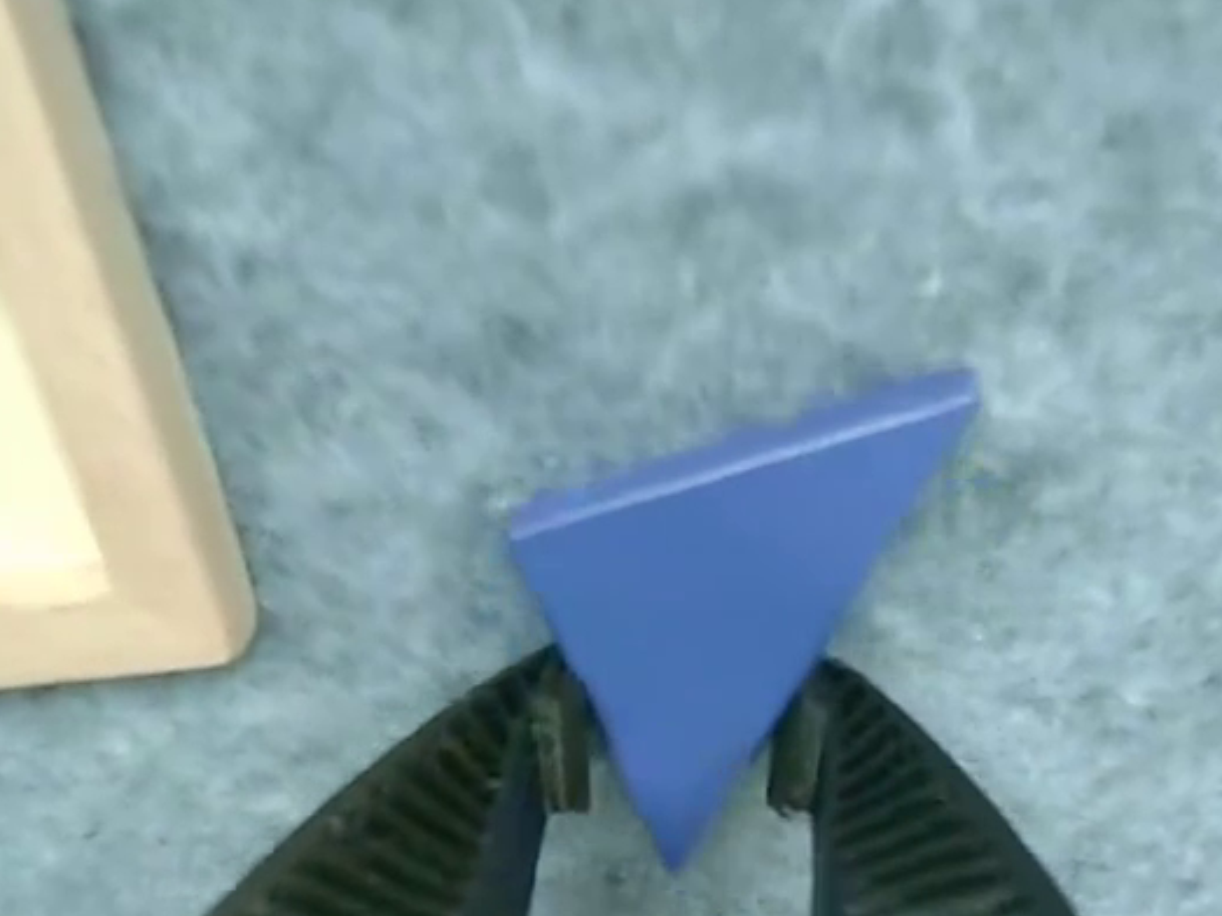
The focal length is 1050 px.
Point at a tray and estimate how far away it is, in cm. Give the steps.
Position in the image: (136, 456)
Endpoints: (78, 47), (78, 681)
Apparent size = 681 − 47 = 634 px
Real size ≈ 6.8 cm
Depth = focal length × real size ÷ apparent size = 1050 × 6.8 ÷ 634 = 11.3 cm
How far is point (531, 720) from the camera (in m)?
0.109
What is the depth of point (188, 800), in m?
0.137
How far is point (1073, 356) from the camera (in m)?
0.111
